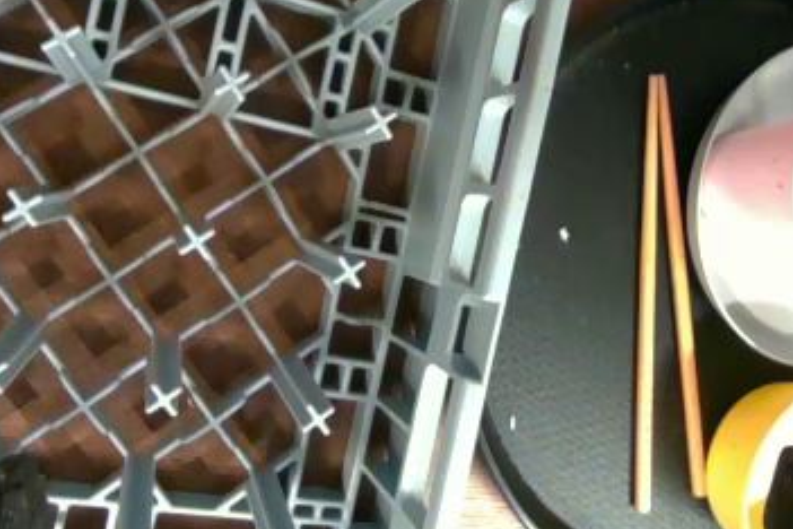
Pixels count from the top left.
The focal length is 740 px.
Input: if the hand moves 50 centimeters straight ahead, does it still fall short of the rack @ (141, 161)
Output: No.
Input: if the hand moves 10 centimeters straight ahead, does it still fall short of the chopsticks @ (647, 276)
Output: Yes.
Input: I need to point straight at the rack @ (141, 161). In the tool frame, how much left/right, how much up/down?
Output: Left by 11.6 centimeters, down by 3.8 centimeters.
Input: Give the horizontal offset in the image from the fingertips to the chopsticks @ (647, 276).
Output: Right by 12.8 centimeters.
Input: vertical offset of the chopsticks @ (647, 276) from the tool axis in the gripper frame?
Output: Down by 12.5 centimeters.
